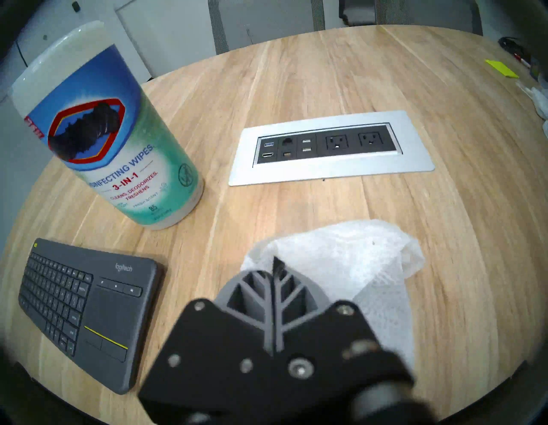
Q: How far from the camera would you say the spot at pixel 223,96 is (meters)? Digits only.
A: 0.426
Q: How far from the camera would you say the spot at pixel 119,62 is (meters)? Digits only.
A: 0.145
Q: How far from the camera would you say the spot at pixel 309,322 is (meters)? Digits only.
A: 0.065
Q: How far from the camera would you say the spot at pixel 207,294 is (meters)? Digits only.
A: 0.194
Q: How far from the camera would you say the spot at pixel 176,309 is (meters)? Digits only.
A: 0.192
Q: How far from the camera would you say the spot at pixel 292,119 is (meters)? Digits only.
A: 0.321
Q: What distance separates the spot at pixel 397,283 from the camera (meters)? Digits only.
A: 0.151
